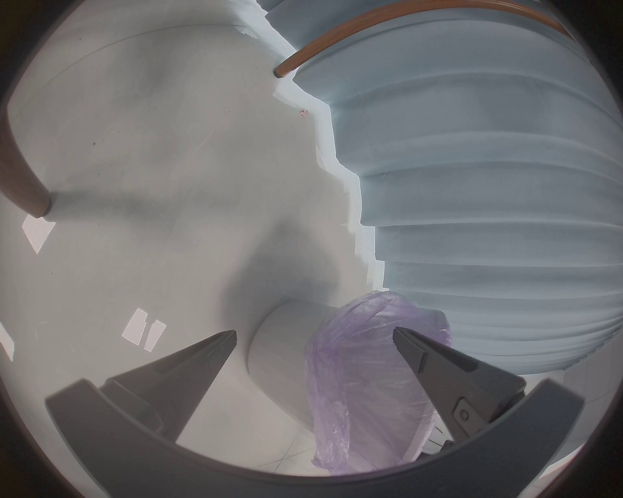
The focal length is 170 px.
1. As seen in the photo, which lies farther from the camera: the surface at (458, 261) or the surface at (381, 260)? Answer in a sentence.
Looking at the surface at (458, 261) and the surface at (381, 260), the one further back is the surface at (381, 260).
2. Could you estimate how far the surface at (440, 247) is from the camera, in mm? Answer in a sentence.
In this image, the depth of the surface at (440, 247) is roughly 447mm.
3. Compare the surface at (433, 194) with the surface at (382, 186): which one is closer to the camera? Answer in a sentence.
Between the surface at (433, 194) and the surface at (382, 186), the one that comes first in depth is the surface at (433, 194).
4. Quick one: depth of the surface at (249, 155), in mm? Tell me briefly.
The camera is separated from the surface at (249, 155) by 219mm.
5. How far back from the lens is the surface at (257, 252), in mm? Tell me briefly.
The surface at (257, 252) appears at a camera distance of 243mm.
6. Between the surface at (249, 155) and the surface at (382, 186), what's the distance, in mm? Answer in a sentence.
The straight-line distance between the surface at (249, 155) and the surface at (382, 186) is 362mm.
